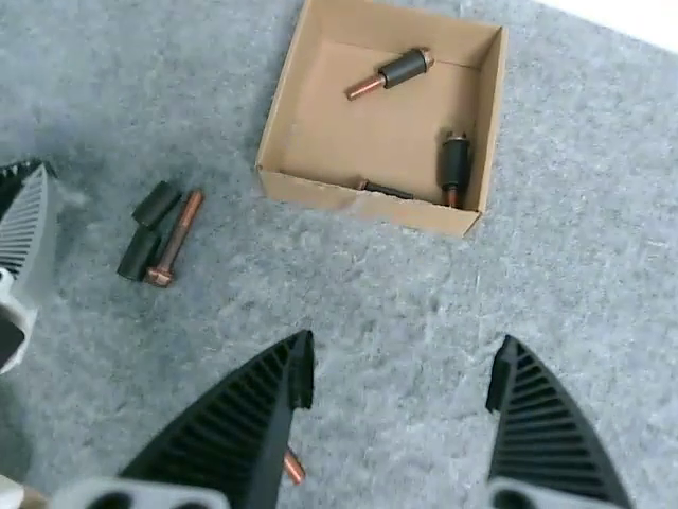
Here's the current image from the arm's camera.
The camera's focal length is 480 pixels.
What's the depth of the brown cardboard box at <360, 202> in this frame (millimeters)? 322mm.
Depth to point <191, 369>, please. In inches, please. 12.6in.
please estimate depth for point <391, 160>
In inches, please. 14.4in.
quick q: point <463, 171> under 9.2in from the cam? No.
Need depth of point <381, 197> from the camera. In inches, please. 12.1in.
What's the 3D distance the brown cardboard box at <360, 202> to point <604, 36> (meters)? 0.268m.
